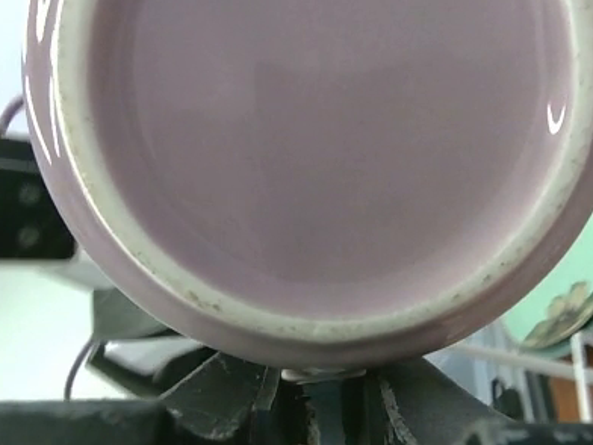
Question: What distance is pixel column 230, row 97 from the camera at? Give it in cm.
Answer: 8.7

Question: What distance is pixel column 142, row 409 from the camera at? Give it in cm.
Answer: 3.4

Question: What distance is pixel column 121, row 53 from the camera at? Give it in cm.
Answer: 8.7

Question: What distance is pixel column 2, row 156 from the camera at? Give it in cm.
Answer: 25.7

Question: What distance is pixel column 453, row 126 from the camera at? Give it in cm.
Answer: 8.6

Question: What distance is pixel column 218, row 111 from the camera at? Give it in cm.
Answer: 8.7

